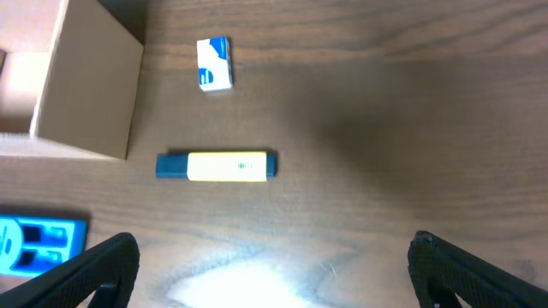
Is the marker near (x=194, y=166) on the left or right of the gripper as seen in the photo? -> left
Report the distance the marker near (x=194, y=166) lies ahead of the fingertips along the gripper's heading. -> approx. 0.161 m
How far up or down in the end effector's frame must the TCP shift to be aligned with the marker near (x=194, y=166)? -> down: 0.050 m
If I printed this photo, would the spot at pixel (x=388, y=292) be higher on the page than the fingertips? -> no
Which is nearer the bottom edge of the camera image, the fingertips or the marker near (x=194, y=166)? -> the fingertips
